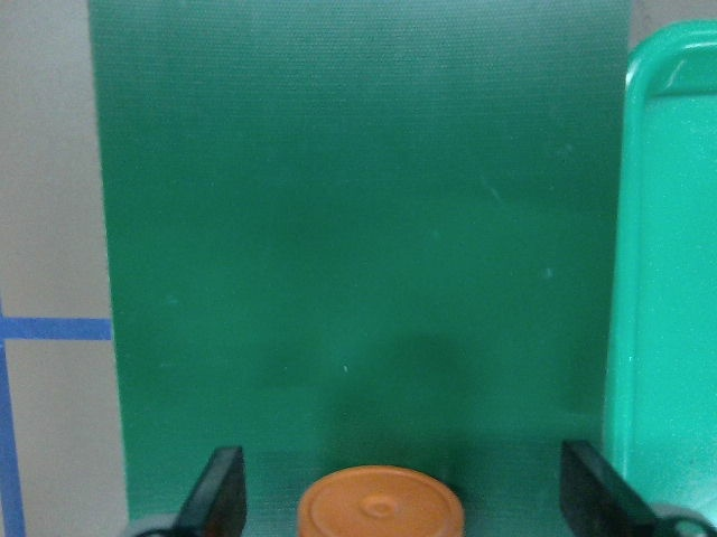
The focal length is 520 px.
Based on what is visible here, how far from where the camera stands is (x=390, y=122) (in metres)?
0.15

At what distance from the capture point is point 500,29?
0.15 m

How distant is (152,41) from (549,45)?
113 millimetres

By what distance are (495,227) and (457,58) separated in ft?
0.16

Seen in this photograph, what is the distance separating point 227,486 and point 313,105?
0.11m

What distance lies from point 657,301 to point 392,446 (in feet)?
0.45

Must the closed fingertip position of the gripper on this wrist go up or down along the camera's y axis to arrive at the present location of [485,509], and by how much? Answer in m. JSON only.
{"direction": "down", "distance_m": 0.019}

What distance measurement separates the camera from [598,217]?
15.2cm

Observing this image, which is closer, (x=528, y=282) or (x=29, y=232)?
(x=528, y=282)

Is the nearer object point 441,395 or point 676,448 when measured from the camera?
point 441,395

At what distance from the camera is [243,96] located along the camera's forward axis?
15.2 cm

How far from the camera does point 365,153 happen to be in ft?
0.50

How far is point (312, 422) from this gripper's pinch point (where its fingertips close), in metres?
0.03

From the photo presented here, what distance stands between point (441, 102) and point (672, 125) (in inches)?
4.82

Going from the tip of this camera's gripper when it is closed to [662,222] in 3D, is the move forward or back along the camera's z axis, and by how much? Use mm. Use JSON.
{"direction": "forward", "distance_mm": 59}

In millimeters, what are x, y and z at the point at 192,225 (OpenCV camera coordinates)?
(-51, -13, 157)

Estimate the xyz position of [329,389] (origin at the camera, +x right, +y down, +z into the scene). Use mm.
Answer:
(-10, 38, 163)

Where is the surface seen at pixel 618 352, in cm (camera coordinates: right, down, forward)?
(10.1, 3.3, 20.5)

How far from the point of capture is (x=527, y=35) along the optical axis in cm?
14.7

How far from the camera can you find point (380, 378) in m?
0.16

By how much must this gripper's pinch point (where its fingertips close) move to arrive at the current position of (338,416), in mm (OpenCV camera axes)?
(-19, -11, 4)

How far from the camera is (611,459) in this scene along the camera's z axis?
210 millimetres

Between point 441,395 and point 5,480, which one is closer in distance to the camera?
point 441,395

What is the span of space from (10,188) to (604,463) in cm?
24.7

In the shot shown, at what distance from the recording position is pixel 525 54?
0.15 meters
